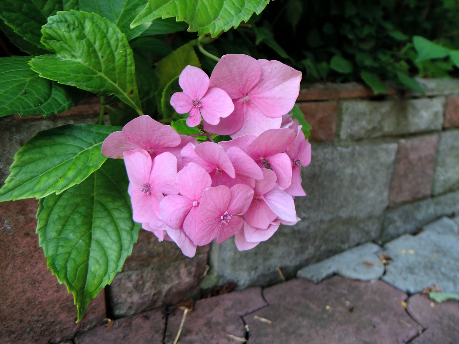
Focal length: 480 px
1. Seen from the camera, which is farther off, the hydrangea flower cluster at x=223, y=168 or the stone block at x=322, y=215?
It would be the stone block.
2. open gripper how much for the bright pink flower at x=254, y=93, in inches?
Just about 2.5 inches.
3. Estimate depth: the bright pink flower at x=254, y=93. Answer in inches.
Roughly 13.5 inches.
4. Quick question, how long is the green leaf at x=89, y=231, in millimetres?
I make the green leaf at x=89, y=231 about 128 millimetres.
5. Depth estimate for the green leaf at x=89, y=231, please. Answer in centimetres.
Roughly 37.5 centimetres.
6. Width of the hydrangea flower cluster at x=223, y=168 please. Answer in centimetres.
Something like 15.4 centimetres.
